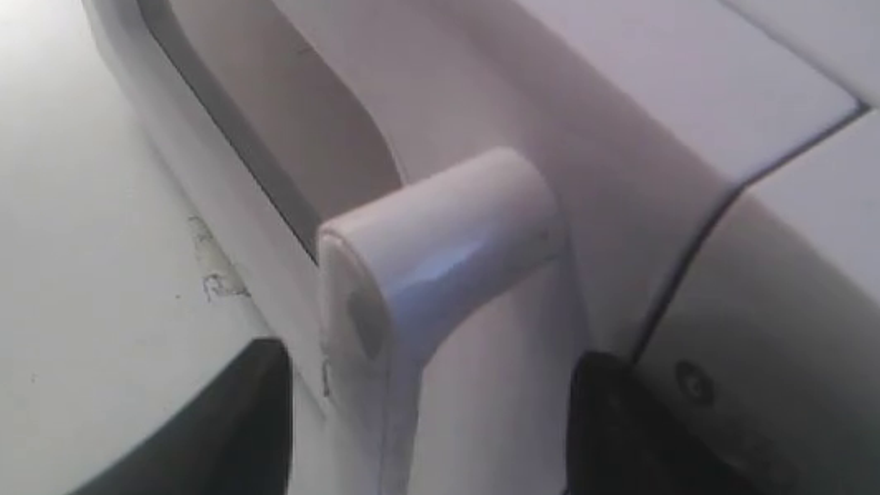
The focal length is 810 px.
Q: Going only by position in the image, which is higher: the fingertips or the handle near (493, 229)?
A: The handle near (493, 229)
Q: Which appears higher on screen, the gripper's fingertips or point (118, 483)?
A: The gripper's fingertips
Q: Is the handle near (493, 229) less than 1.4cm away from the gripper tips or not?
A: No
